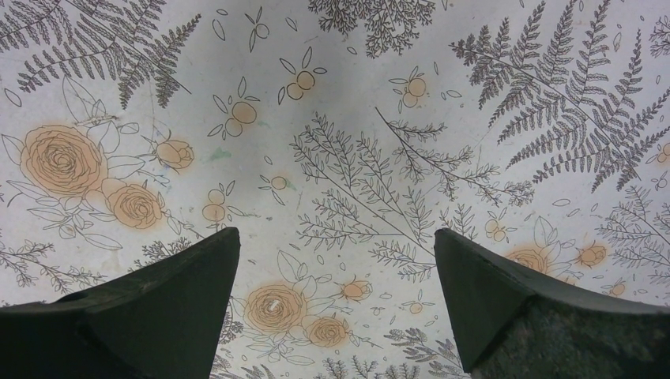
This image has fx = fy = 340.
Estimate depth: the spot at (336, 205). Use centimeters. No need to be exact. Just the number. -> 21
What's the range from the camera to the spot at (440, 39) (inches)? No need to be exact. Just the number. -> 7
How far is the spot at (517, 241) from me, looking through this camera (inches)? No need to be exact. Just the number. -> 9
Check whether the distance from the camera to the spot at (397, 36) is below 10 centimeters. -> no
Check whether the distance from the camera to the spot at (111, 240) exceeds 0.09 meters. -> yes
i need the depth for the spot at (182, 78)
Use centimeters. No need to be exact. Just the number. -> 17
